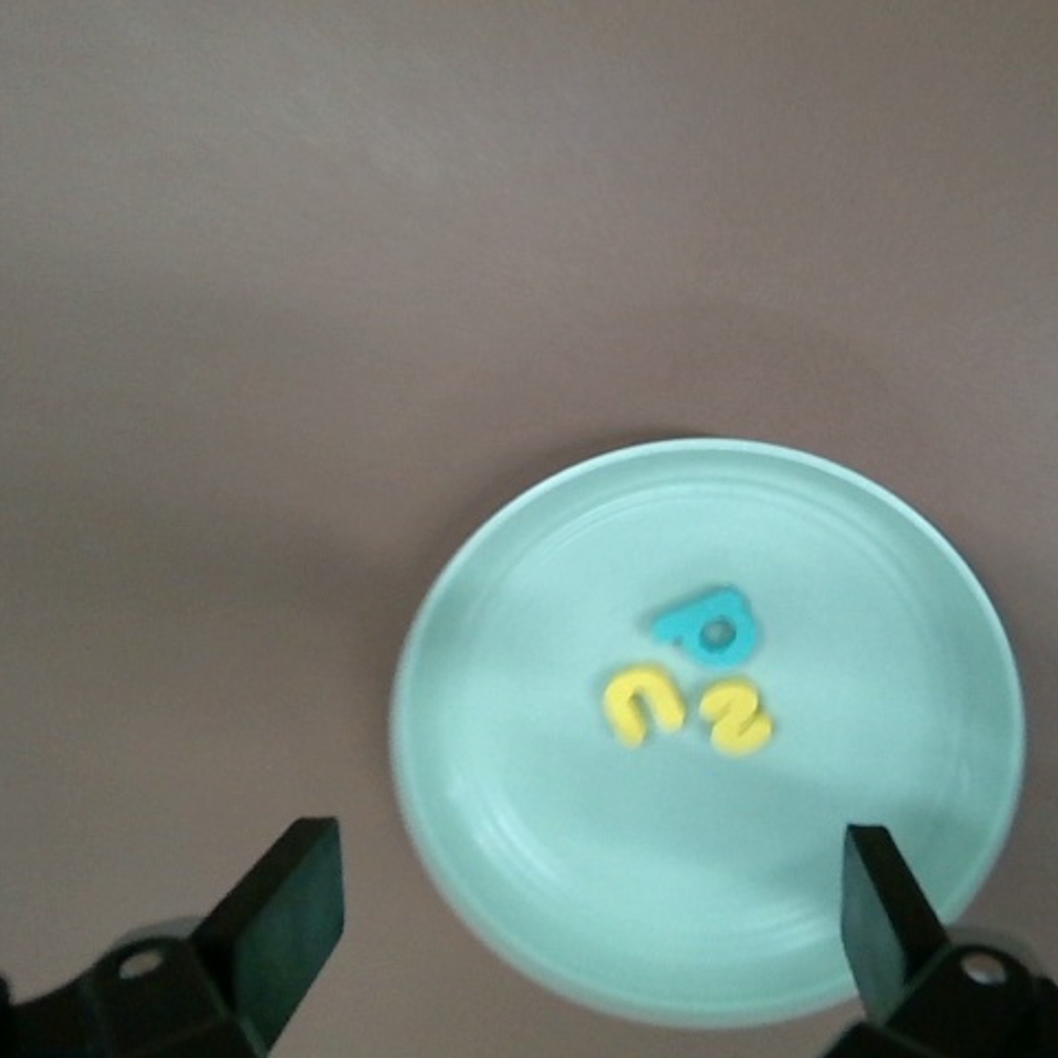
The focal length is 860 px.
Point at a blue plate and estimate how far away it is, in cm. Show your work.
Location: (657, 880)
Edge pixels: (461, 914), (948, 546)
Apparent size = √((948 − 461)² + (914 − 546)²) = 610 px
Real size ≈ 20.2 cm
Depth = focal length × real size / apparent size = 860 × 20.2 / 610 = 28.5 cm
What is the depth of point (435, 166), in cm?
26.4
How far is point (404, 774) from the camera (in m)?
0.28
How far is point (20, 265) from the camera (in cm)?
27.7
